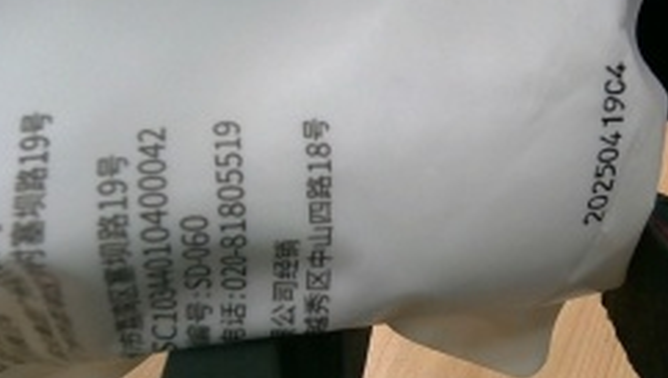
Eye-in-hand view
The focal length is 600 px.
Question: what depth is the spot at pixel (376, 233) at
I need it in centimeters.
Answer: Roughly 6.5cm from the viewpoint.

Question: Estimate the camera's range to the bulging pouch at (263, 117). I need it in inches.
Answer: The camera is 2.5in from the bulging pouch at (263, 117).

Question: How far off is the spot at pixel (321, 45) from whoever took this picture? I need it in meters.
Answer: 0.063m, roughly.

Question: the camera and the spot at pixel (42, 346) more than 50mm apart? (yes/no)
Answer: Yes.

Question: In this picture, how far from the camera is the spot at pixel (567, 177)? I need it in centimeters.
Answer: Its depth is about 6.6cm.

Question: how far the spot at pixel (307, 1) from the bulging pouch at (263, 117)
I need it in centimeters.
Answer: Just about 1.3cm.

